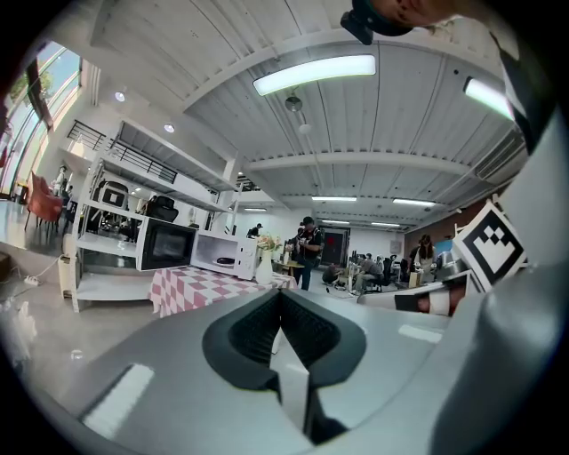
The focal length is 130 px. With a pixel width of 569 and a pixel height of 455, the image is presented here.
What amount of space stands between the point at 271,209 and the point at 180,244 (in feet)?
15.13

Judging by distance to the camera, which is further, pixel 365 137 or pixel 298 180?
pixel 298 180

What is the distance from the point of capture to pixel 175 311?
49.2 cm

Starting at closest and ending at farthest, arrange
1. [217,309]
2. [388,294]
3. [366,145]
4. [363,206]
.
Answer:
[217,309] → [388,294] → [366,145] → [363,206]

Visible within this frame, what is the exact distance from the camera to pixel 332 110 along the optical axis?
58.08 inches

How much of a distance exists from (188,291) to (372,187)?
4028 millimetres

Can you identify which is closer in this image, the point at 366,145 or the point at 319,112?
the point at 319,112

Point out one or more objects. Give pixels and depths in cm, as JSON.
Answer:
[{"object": "small dark dish", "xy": [227, 262], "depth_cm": 78.1}]

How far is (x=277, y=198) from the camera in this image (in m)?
4.52

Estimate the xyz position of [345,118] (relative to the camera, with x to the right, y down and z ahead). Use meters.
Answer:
(0.910, -1.498, 1.547)

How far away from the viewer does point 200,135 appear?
1881 millimetres

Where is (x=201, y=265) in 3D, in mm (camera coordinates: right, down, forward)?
(-507, 271, 747)

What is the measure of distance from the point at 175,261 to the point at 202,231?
0.801ft

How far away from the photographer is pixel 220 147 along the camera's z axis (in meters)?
2.28

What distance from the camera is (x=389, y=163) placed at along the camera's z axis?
1.92 meters

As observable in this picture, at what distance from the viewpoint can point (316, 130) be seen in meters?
1.88

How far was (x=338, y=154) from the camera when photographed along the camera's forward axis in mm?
2241

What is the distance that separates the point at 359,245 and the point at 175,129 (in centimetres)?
744.2
